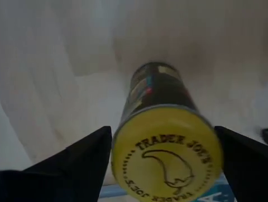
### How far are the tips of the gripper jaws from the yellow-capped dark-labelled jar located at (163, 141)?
37 mm

